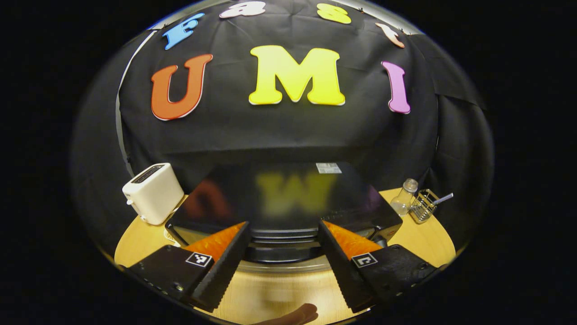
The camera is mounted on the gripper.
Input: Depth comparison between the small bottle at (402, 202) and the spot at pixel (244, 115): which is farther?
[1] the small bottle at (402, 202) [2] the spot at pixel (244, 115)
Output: 2
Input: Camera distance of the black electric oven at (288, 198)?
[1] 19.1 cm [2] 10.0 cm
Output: 1
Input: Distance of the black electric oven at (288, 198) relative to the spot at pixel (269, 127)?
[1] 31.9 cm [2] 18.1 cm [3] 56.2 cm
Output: 1
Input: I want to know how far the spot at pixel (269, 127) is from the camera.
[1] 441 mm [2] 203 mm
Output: 1
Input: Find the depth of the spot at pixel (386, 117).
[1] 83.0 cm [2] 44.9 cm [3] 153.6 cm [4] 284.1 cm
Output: 2
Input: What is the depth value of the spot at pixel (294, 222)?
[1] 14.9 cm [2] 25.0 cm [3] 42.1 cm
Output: 1
